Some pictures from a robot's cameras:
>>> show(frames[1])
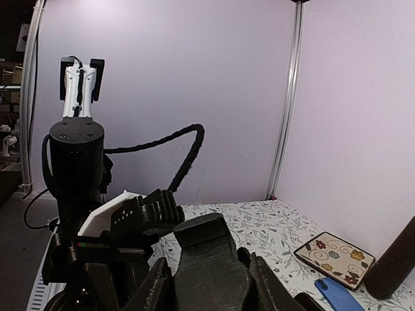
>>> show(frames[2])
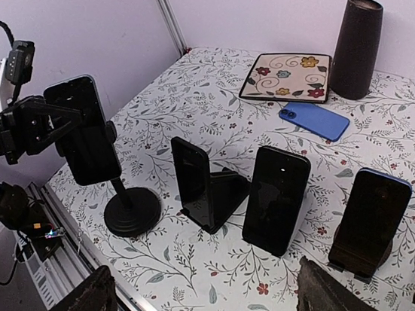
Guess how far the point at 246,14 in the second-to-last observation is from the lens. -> 75.4 centimeters.
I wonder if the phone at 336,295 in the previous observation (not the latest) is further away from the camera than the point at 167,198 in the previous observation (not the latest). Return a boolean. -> True
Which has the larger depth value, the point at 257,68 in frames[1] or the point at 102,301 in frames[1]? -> The point at 257,68 in frames[1].
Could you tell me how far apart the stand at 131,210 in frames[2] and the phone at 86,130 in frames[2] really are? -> 20.9 centimeters.
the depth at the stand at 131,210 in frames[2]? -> 45.9 centimeters.
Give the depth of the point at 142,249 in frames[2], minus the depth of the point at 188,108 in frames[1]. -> -36.0 centimeters.
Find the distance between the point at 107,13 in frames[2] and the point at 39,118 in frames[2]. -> 59.9 centimeters.
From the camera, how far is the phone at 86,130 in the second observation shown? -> 30.0 centimeters.
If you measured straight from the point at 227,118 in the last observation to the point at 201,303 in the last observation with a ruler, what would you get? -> 39.9 centimeters.
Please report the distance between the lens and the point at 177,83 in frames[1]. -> 74.3 centimeters.
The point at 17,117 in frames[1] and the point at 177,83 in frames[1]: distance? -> 59.1 centimeters.
